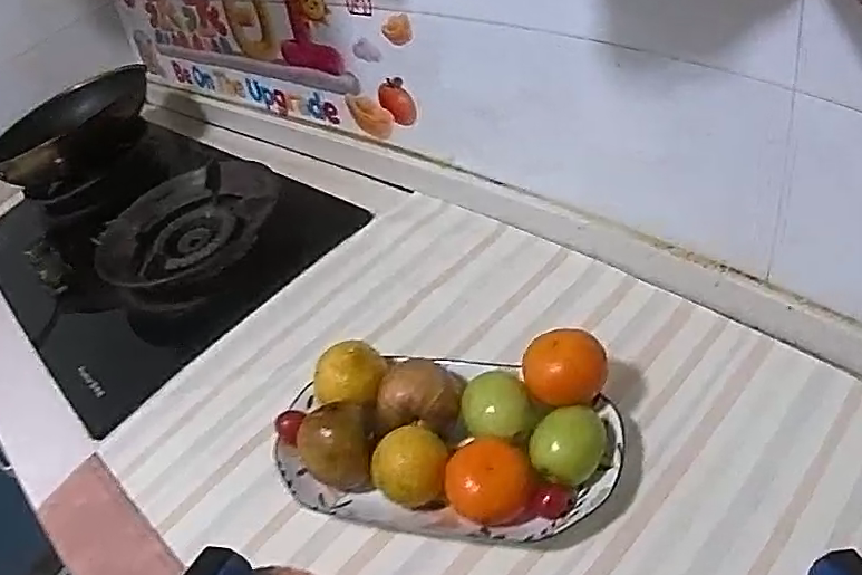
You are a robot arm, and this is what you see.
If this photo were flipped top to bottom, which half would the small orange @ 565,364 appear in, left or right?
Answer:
right
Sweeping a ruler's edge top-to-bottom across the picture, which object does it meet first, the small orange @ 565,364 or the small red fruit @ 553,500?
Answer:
the small orange
